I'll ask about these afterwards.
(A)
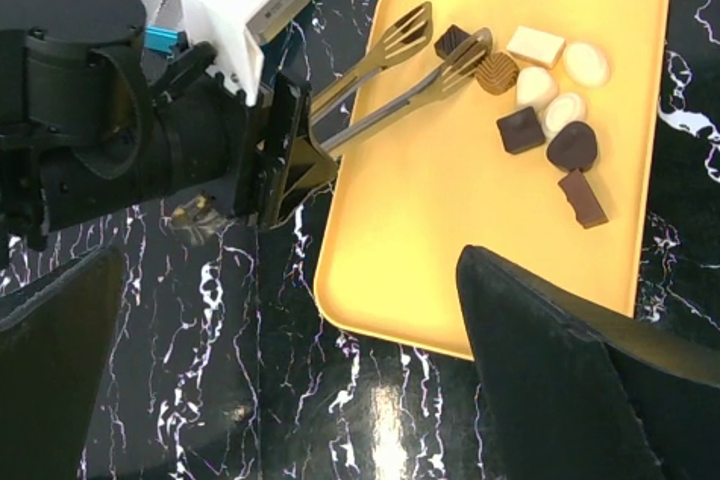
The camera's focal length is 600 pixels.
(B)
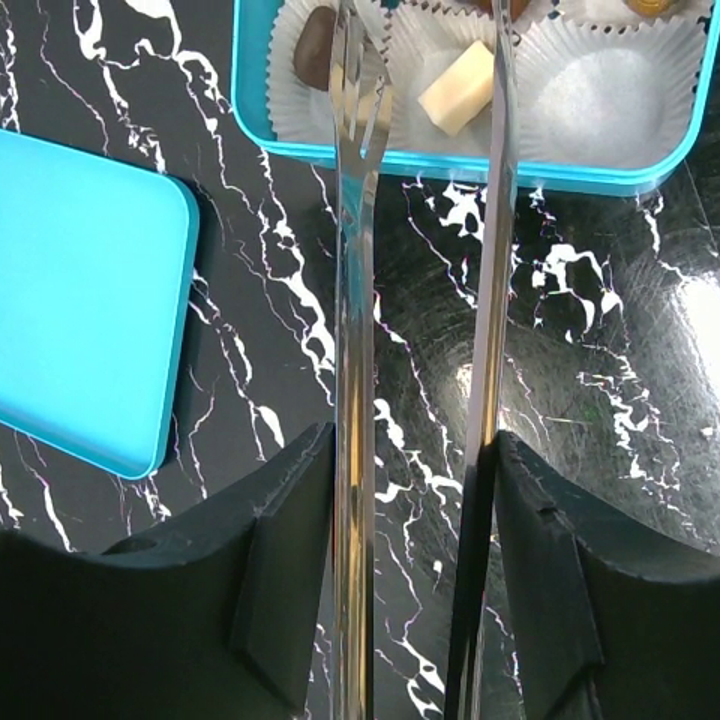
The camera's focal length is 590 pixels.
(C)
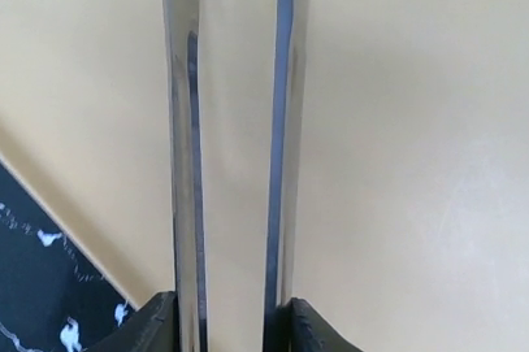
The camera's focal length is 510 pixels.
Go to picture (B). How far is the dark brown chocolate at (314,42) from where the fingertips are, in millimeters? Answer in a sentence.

The Euclidean distance from the gripper fingertips to the dark brown chocolate at (314,42) is 208 millimetres.

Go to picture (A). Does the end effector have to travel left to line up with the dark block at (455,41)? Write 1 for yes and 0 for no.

0

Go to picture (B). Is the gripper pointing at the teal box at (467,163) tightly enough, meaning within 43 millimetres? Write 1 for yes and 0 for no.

1

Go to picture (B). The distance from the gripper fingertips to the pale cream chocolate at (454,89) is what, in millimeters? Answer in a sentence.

The separation between the fingertips and the pale cream chocolate at (454,89) measures 168 millimetres.

